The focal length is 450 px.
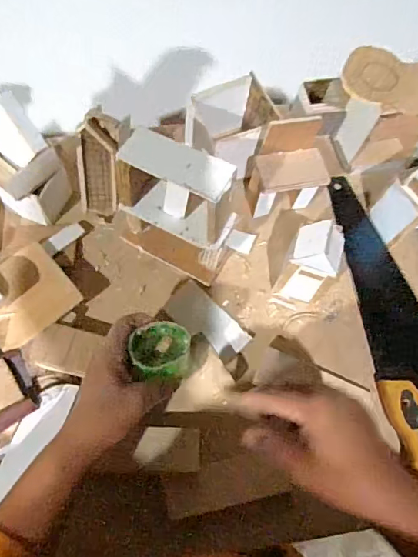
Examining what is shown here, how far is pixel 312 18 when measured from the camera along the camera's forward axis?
104.2 centimetres

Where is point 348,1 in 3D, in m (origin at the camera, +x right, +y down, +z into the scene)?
(0.289, -0.578, 1.016)

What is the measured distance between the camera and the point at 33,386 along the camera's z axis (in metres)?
0.451

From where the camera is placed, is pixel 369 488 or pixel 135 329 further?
pixel 135 329

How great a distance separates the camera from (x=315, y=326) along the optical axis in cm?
51.7

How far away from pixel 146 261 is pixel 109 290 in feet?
0.188

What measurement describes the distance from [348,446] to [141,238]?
325 millimetres

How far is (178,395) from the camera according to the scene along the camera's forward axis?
461 millimetres

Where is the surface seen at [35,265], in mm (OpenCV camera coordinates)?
(-195, -13, 494)

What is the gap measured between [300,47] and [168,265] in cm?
77.7

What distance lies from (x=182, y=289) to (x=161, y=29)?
0.722m

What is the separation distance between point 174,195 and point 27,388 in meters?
0.252

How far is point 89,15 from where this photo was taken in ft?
3.070

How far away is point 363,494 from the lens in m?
0.311

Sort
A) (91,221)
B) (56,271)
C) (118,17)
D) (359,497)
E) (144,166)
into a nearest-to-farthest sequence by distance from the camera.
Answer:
(359,497) → (144,166) → (56,271) → (91,221) → (118,17)

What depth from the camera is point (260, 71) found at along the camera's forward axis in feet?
3.561

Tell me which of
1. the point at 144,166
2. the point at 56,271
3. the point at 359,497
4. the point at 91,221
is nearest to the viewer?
the point at 359,497

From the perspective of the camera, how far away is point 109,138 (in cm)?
50.8

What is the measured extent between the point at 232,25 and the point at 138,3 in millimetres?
211

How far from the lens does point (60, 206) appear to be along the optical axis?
21.95 inches

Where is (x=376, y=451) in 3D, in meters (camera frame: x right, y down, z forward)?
(0.123, 0.129, 0.332)

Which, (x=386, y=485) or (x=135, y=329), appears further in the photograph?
(x=135, y=329)

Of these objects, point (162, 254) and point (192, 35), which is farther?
point (192, 35)
